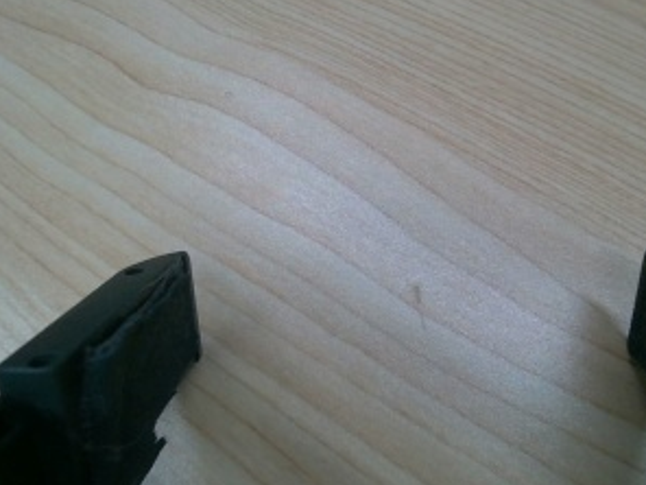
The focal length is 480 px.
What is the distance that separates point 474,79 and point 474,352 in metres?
0.077

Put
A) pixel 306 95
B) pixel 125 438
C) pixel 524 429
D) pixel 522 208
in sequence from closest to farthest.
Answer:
pixel 125 438 → pixel 524 429 → pixel 522 208 → pixel 306 95

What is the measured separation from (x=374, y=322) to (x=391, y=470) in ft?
0.094

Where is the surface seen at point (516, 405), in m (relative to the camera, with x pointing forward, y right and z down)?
(0.090, 0.038, 0.032)

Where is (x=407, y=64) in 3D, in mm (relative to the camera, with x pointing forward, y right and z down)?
(133, 24, -51)

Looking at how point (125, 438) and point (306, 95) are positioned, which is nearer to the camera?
point (125, 438)

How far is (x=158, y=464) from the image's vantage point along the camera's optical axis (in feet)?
0.302

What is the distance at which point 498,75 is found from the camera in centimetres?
12.9

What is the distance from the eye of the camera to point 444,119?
0.405ft

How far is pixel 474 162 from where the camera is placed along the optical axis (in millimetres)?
116

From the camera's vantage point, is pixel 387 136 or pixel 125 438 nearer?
pixel 125 438

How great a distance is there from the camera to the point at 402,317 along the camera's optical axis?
0.329 feet

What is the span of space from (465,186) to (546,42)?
0.193 ft

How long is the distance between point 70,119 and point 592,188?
0.448 ft

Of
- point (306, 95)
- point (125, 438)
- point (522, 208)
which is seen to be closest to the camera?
point (125, 438)

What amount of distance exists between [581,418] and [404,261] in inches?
1.86

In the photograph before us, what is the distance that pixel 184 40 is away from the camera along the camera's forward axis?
5.70 inches

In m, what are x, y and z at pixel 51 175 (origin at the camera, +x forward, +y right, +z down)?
(0.125, -0.067, -0.017)

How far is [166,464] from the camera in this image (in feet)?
0.302

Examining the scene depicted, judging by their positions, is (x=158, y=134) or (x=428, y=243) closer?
(x=428, y=243)

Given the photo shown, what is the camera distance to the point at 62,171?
126mm

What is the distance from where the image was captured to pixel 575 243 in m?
0.104

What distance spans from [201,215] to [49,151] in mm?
46
